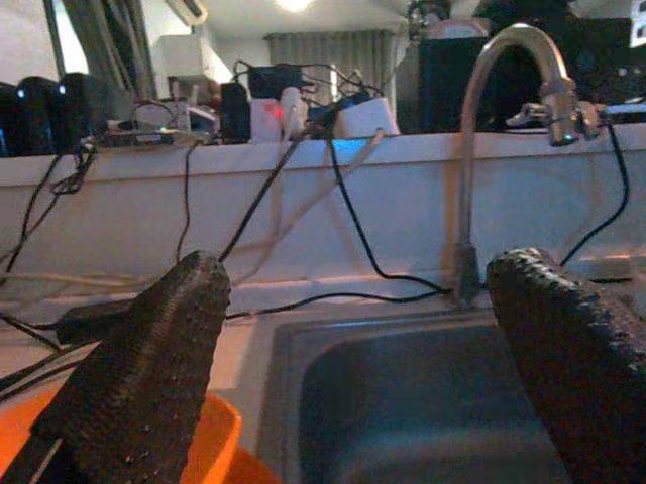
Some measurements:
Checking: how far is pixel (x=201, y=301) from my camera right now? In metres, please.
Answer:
0.083m
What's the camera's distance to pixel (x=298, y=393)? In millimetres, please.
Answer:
382mm
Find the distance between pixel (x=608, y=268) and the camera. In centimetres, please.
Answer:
58.0cm
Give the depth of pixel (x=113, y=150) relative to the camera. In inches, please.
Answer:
19.1in
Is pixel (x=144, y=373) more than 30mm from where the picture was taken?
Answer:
yes
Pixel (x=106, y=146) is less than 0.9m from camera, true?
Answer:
yes
